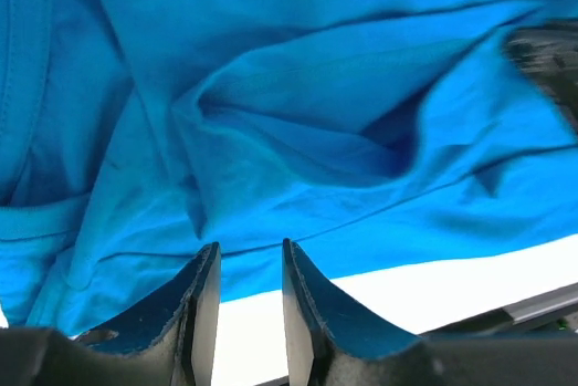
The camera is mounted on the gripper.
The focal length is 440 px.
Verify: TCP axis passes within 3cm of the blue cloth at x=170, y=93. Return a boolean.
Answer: False
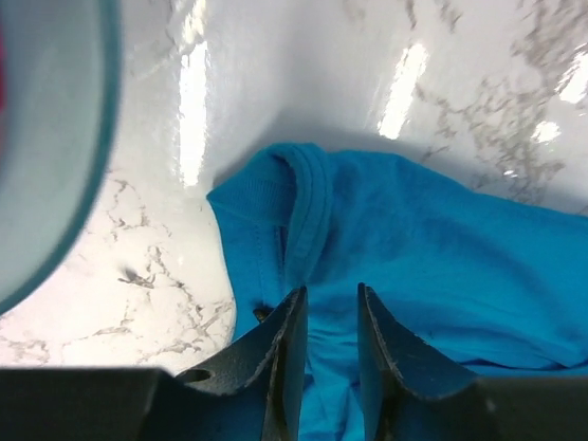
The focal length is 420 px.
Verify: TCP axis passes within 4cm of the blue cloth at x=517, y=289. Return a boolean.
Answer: False
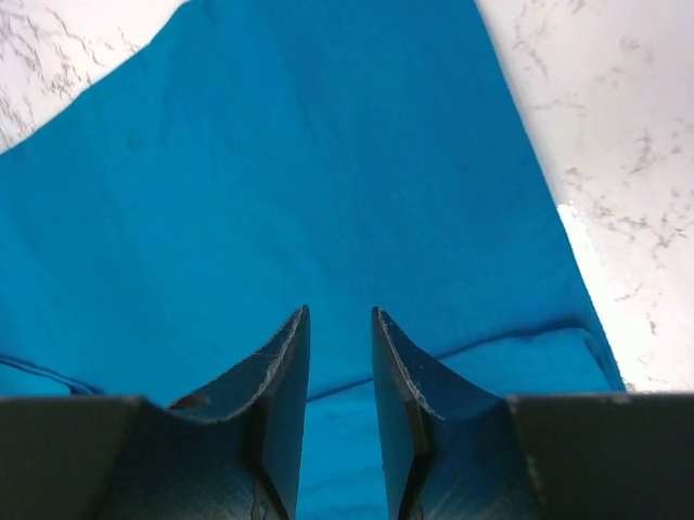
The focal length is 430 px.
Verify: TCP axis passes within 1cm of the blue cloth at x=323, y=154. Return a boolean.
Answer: False
